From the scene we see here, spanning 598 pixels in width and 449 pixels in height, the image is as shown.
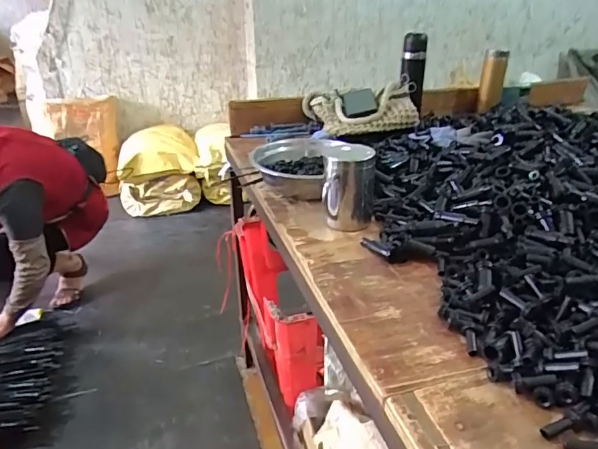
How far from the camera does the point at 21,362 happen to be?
1.314 m

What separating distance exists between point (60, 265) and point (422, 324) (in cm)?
152.1

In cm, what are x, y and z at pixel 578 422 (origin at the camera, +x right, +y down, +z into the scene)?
(24.0, 17.0, 40.3)

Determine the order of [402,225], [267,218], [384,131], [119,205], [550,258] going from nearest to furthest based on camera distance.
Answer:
[550,258]
[402,225]
[267,218]
[384,131]
[119,205]

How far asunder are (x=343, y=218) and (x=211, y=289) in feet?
3.620

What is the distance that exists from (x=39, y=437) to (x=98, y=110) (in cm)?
167.7

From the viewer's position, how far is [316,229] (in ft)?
2.411

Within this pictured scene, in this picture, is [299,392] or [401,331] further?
[299,392]

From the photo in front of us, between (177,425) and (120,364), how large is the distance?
35.8cm

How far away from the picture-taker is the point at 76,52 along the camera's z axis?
94.62 inches

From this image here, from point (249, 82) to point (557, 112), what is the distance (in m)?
2.054

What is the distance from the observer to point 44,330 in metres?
1.508

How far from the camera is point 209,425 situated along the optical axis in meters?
1.296

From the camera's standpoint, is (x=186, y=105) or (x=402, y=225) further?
(x=186, y=105)

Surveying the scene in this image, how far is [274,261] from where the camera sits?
127.1cm

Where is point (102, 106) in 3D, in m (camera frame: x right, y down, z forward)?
(-1.014, -0.608, 2.416)

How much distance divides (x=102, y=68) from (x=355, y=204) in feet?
6.763

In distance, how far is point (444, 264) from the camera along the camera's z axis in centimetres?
62.5

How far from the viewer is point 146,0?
2.268 metres

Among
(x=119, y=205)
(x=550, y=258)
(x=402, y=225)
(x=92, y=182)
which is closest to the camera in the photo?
(x=550, y=258)

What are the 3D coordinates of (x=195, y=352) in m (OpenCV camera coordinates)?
(-0.330, 0.406, 1.493)

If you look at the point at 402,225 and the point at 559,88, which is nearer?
the point at 402,225

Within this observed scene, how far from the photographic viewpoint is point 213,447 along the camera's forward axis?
1223 mm
